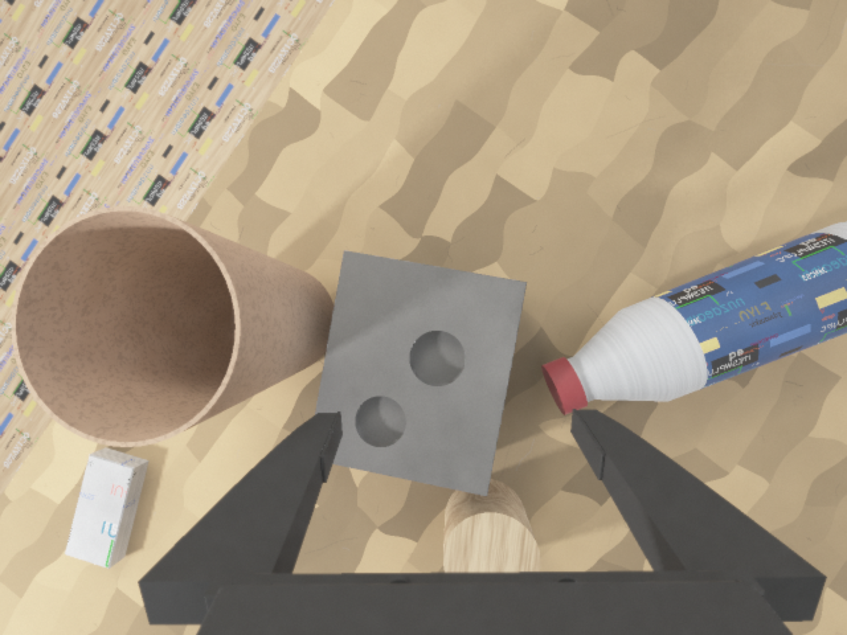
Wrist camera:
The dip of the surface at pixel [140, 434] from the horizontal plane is 88 degrees.
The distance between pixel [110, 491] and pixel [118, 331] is 15 cm.
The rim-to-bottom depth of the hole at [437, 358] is 1 cm.
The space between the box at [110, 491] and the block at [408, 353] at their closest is 13 cm.
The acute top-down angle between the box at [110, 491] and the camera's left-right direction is 75 degrees.
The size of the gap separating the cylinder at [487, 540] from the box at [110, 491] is 20 cm.
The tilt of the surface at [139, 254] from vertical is 2 degrees.
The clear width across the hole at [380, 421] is 3 cm.
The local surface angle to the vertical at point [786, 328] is 74 degrees.
